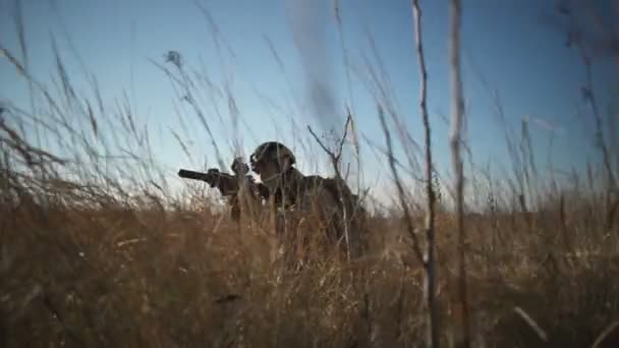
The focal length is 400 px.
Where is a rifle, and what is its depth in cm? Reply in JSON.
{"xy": [214, 179], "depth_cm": 277.4}
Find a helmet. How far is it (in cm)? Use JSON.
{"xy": [272, 155], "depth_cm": 322.5}
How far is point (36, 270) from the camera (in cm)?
126.3
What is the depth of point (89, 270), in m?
1.330
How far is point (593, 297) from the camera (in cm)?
163.5
